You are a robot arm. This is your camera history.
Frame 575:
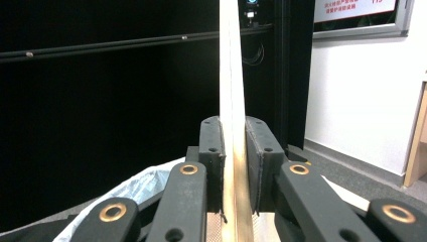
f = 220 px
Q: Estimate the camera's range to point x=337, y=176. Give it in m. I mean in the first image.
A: 1.56 m
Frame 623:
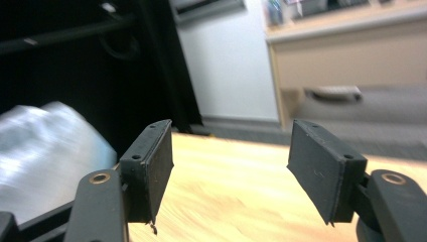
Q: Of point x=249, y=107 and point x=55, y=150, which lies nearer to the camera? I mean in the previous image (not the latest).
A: point x=55, y=150
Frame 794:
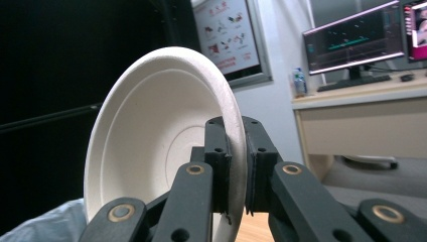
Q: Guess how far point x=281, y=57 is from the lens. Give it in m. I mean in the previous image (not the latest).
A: 1.44 m
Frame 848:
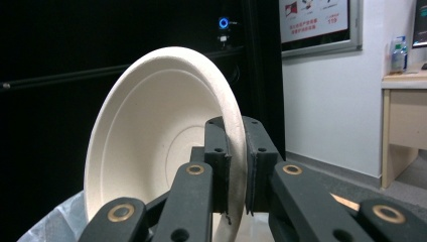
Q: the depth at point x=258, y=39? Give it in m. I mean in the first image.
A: 1.56 m
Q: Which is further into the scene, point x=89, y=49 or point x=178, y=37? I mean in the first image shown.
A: point x=178, y=37
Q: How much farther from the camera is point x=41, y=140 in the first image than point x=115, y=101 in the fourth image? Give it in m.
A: 0.90 m
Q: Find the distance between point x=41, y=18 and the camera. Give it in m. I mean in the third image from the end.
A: 1.13 m
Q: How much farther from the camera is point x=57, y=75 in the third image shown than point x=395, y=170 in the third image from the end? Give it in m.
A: 0.84 m
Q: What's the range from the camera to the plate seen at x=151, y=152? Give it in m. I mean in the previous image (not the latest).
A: 0.20 m
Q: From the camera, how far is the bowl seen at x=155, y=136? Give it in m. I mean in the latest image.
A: 0.20 m
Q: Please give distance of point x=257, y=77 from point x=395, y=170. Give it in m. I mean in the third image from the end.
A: 1.30 m
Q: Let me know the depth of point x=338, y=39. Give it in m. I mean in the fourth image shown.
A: 1.37 m
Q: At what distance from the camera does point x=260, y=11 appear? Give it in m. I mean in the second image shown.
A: 1.36 m
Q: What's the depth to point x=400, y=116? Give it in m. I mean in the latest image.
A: 1.26 m
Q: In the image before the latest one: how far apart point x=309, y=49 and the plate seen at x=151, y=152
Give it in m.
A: 1.79 m
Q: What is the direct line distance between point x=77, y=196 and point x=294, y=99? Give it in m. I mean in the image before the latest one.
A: 1.52 m
